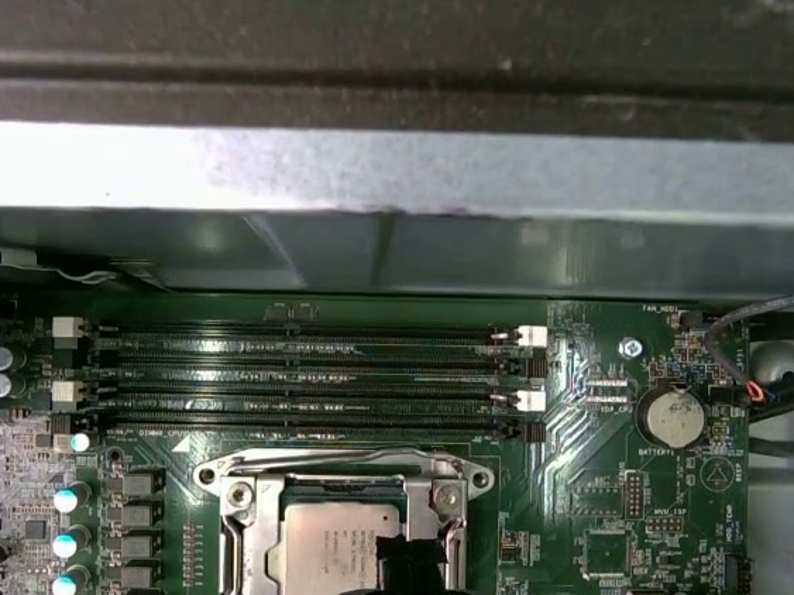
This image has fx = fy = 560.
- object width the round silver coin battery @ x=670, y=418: 2.0 centimetres
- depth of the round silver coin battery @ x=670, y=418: 19.0 centimetres
